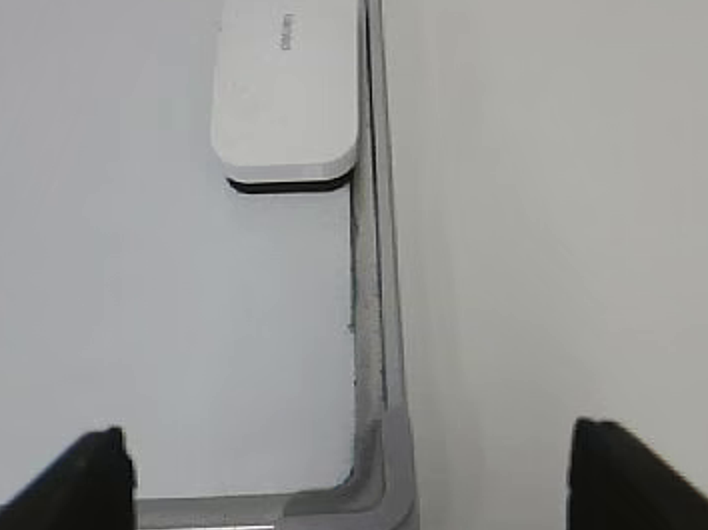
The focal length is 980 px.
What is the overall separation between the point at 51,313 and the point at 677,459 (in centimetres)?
23.3

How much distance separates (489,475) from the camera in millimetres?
334

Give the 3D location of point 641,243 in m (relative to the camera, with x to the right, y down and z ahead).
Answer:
(0.113, -0.009, 0.388)

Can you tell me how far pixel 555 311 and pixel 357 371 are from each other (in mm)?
81

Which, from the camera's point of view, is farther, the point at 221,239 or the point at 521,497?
the point at 221,239

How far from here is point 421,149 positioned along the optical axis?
1.382 feet

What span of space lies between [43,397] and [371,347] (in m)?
0.118

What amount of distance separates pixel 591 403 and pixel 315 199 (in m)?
0.135

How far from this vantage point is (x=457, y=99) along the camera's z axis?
43.7 cm

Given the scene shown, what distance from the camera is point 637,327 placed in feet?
1.200

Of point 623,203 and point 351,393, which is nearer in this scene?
point 351,393

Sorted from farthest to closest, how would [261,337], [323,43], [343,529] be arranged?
1. [323,43]
2. [261,337]
3. [343,529]

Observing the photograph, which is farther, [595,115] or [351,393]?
[595,115]

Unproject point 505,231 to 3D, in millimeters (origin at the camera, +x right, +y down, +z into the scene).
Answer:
(61, -14, 394)

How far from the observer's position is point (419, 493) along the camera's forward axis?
33.1cm

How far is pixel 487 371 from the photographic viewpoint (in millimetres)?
357

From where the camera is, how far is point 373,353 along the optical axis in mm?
353

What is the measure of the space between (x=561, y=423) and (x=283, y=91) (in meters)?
0.175

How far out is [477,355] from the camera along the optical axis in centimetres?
36.2

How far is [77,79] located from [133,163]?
0.060m

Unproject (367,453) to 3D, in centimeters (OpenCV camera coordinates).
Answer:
(0.4, 6.3, 32.8)

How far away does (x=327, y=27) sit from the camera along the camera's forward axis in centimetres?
42.8

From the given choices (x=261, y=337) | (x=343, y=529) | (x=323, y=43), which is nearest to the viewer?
(x=343, y=529)
